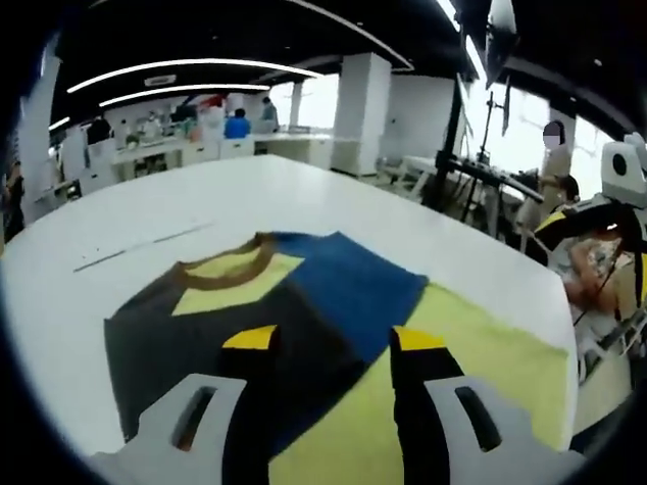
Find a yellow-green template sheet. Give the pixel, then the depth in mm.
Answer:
[488, 366], 133 mm

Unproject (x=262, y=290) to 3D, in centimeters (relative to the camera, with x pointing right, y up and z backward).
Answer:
(-6.2, -4.8, -21.0)

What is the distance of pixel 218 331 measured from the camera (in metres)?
0.16

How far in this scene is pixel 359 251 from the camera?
0.940 feet

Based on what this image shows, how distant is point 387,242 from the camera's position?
12.75 inches

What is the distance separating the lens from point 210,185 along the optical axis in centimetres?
50.5

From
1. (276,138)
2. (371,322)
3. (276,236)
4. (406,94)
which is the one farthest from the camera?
(406,94)

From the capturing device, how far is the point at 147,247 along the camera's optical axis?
0.25 metres

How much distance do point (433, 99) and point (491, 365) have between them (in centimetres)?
461.1

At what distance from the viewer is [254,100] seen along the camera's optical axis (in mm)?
5194

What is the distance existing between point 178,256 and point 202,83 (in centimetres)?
652.4

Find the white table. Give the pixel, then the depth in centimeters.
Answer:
(253, 193), 46.9 centimeters

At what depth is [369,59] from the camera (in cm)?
278.8

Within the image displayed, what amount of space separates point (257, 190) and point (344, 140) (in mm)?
3043

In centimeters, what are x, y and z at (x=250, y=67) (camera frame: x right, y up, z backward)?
(-192.9, 441.4, -394.5)

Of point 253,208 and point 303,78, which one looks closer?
point 253,208

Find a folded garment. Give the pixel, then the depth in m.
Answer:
(304,294), 0.211 m

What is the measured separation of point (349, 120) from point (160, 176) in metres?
3.75

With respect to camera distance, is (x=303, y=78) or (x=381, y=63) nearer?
(x=381, y=63)

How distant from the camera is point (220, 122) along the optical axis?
1.84 meters

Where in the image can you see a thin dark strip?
[105,259]
